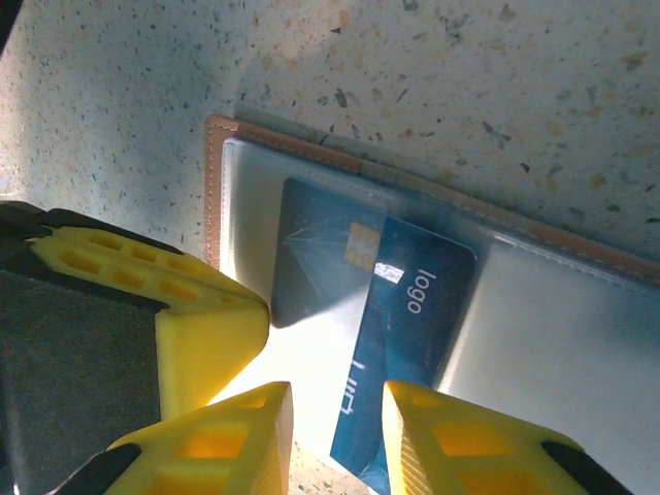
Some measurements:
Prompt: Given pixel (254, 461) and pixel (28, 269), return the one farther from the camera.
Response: pixel (28, 269)

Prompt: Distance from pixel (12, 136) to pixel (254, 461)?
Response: 0.291 m

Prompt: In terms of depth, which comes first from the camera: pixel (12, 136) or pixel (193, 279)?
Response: pixel (193, 279)

